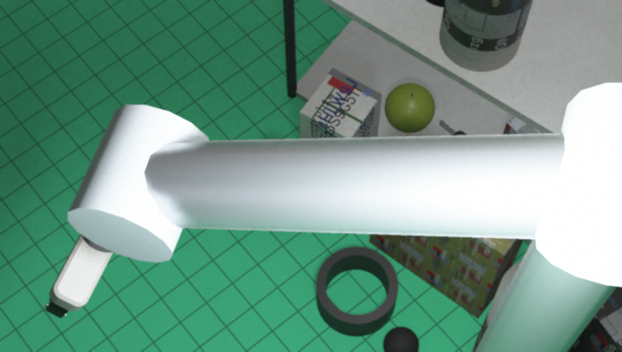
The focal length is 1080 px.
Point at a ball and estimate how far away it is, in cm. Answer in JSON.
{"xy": [400, 340], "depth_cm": 126.1}
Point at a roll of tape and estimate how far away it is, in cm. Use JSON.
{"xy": [361, 262], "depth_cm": 132.5}
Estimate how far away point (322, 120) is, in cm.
122.1
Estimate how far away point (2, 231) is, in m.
1.372
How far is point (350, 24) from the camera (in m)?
1.496
